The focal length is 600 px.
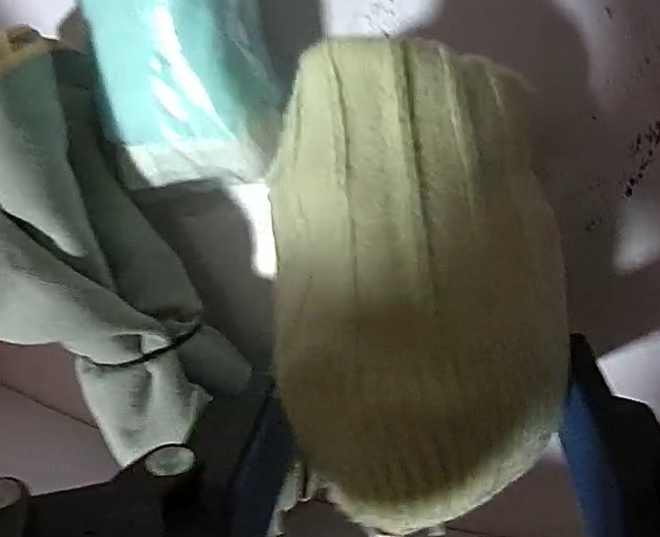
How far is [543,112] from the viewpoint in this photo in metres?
0.197

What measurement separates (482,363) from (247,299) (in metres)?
0.180

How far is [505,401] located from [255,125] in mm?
129

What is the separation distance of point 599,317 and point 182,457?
18.4 cm

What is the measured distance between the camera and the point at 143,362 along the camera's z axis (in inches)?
8.51

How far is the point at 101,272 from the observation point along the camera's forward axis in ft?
0.660

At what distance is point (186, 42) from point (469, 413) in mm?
141

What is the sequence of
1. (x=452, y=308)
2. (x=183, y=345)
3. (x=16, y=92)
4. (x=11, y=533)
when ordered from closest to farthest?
(x=11, y=533)
(x=452, y=308)
(x=16, y=92)
(x=183, y=345)

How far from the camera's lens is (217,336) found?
9.63 inches

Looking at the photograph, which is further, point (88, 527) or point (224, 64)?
point (224, 64)

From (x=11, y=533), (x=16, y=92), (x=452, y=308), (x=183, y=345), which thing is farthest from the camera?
(x=183, y=345)

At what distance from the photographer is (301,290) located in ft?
0.324

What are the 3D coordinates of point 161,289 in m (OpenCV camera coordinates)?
(-0.065, 0.009, 0.224)

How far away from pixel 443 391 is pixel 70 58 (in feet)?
0.622

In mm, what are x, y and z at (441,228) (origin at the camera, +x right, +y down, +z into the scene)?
(18, -6, 93)

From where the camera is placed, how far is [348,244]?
0.311 feet

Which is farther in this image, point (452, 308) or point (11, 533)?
point (452, 308)

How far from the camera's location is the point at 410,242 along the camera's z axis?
3.65 inches

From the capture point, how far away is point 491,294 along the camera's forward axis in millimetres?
93

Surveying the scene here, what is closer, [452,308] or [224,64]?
[452,308]

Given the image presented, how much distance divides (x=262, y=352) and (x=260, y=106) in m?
0.121

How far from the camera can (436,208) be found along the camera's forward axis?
0.094 metres

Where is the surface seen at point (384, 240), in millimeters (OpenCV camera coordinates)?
(9, -4, 93)
